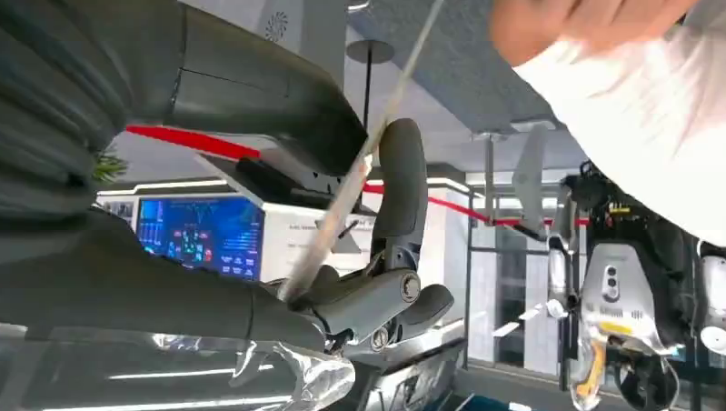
extra camera distance the point at (436, 190) compared to the point at (570, 268): 3.48 meters
estimated depth of the point at (639, 399): 1.46 meters
the point at (482, 281) → the point at (570, 268) length: 4.12 meters
the point at (691, 402) camera distance: 4.15 meters
the point at (668, 337) camera distance: 1.33 meters
real distance the point at (639, 399) to the point at (436, 190): 3.84 meters
